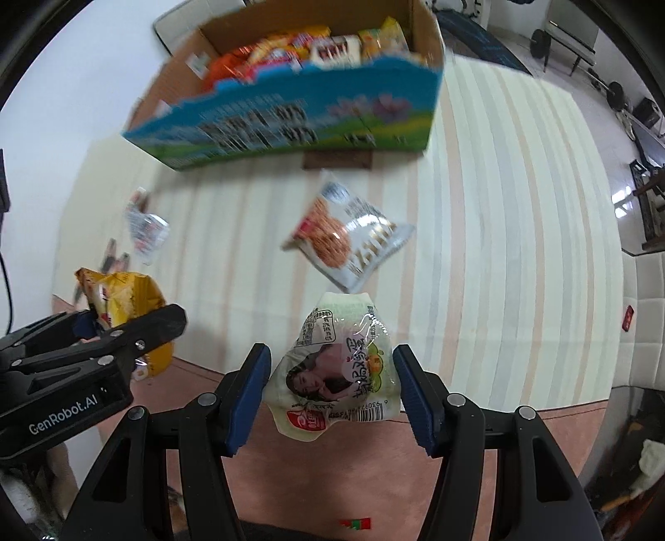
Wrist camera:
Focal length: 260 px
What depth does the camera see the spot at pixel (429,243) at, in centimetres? ~21.4 centimetres
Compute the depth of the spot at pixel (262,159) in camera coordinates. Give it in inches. ~10.1 inches
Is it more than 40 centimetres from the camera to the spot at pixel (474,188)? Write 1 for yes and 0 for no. 0
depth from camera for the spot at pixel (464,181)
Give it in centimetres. ~20.9 centimetres
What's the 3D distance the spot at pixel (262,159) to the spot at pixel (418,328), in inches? ~9.4 inches
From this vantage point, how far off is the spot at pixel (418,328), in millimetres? ~212 millimetres
